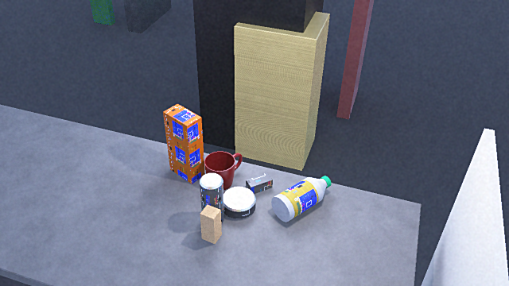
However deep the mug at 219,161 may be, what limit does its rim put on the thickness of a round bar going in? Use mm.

75

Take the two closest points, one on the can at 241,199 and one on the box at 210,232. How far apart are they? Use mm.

54

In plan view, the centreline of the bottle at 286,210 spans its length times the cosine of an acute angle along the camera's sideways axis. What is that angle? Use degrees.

39

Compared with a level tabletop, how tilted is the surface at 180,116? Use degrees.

1

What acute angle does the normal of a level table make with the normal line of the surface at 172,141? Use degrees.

90

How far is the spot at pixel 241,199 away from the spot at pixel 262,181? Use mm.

89

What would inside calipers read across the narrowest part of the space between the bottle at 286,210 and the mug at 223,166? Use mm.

127

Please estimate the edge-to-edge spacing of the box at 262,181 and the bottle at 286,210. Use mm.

60

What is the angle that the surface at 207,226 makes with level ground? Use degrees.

90

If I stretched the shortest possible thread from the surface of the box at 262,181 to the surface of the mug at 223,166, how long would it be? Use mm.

33

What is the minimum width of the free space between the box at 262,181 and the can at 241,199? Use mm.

10

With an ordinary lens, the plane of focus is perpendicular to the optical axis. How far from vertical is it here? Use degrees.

39

